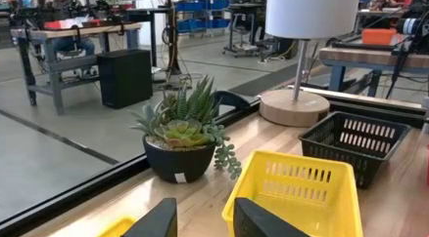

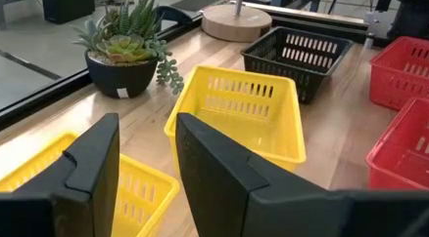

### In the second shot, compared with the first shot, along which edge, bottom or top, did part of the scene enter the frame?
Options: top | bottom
bottom

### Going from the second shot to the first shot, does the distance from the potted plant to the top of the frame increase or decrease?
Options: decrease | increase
increase

